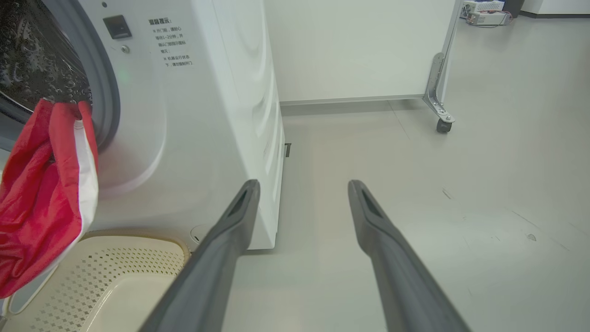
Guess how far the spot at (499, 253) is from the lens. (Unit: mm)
Roughly 460mm

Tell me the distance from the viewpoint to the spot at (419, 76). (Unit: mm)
Roughly 814mm

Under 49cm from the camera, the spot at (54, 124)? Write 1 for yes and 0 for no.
1

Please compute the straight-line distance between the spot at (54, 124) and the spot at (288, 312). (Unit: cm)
Roughly 46.5cm

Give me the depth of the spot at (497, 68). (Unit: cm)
Roughly 115.3cm

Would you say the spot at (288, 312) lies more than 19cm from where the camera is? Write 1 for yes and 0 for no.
1

